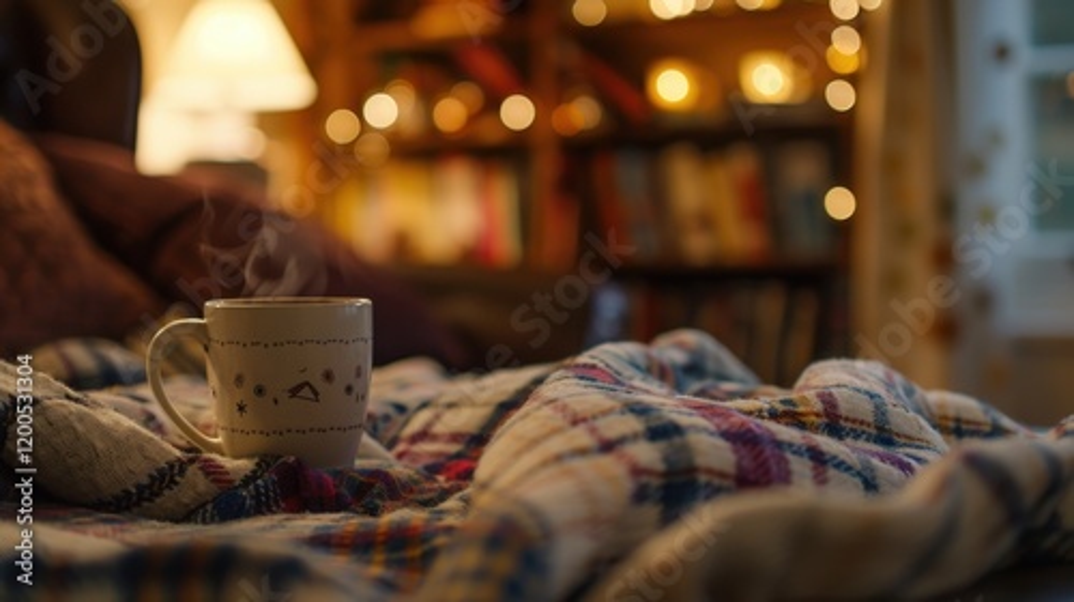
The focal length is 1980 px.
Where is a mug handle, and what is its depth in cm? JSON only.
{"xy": [153, 375], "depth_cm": 106.7}
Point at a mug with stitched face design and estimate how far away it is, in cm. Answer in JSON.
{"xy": [278, 375], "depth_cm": 104.2}
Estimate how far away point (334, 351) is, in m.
1.049
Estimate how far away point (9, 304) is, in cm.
142.3
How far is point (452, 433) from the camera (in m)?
1.146
